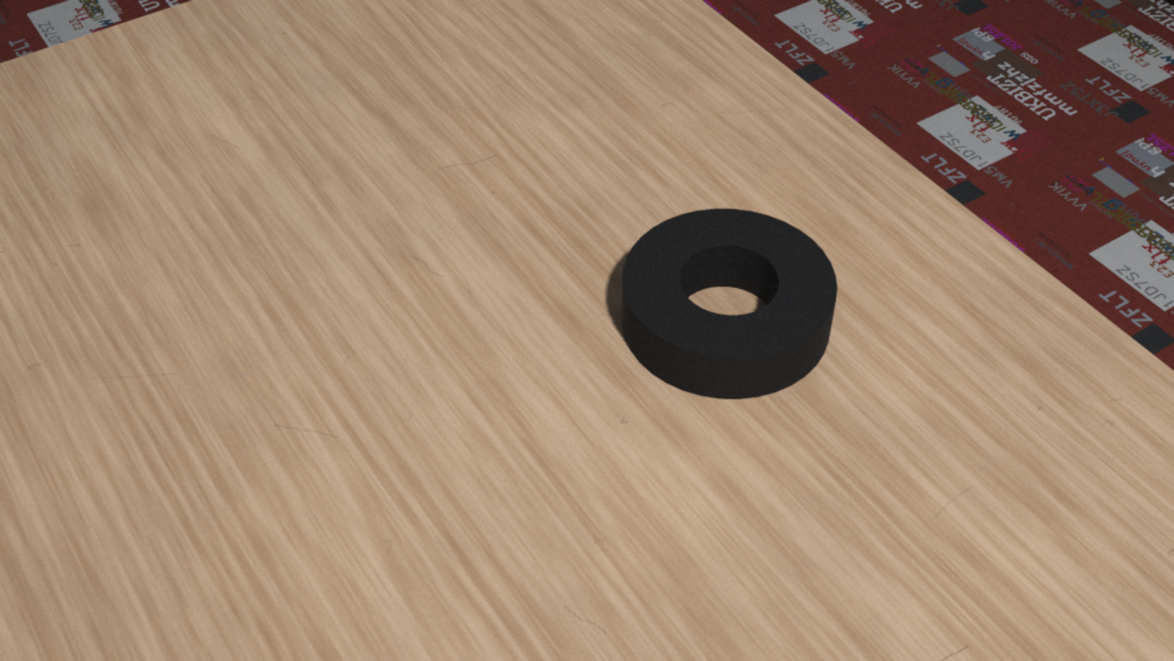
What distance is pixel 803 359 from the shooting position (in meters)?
0.436

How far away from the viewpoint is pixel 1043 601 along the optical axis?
386 millimetres

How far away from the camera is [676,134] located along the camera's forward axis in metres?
0.530

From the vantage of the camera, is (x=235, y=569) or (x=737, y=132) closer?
(x=235, y=569)

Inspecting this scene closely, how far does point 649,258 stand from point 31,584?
21.0 cm

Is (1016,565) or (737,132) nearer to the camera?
(1016,565)

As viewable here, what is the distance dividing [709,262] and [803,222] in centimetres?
5.1

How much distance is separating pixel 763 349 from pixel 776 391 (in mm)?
20

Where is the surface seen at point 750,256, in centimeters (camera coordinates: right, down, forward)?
(5.4, -2.4, 45.9)

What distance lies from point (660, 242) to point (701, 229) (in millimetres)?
15

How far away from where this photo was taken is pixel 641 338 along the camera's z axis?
439 millimetres

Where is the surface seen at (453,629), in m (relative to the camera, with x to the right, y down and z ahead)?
(-0.037, 0.082, 0.381)

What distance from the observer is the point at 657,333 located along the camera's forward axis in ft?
1.415

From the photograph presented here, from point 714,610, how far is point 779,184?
18.4 cm

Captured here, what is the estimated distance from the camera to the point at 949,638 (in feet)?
1.241

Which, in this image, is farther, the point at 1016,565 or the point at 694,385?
the point at 694,385

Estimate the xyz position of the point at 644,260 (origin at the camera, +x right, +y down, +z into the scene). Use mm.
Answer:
(19, -23, 454)

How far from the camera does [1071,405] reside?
43.5cm

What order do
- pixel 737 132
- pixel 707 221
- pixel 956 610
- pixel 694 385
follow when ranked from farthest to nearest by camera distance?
pixel 737 132 > pixel 707 221 > pixel 694 385 > pixel 956 610

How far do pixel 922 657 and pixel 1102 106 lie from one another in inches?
53.57

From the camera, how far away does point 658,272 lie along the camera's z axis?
0.450 meters

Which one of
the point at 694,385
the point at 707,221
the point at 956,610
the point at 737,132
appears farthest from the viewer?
the point at 737,132

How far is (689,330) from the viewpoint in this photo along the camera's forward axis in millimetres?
432
